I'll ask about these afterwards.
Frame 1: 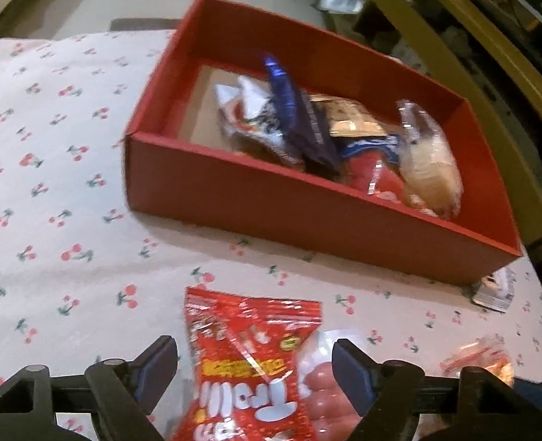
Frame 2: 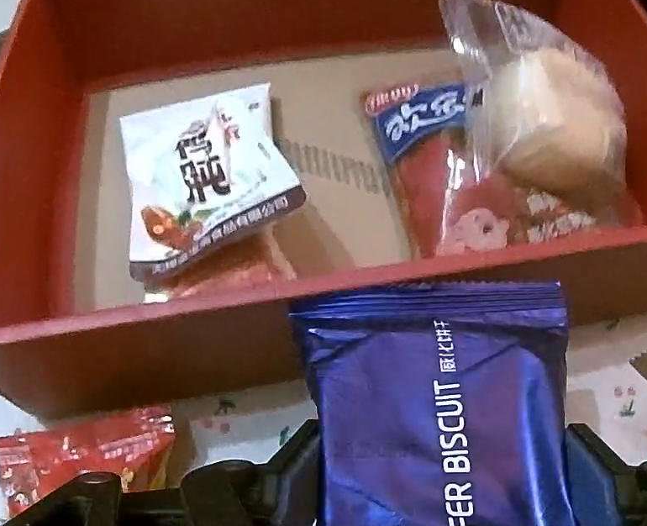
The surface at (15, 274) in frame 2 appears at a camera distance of 0.214 metres.
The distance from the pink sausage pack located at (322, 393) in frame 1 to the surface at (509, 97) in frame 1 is 0.539 metres.
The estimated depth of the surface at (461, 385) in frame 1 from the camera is 0.077 metres.
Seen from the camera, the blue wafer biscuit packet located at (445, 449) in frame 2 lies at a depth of 0.135 metres.
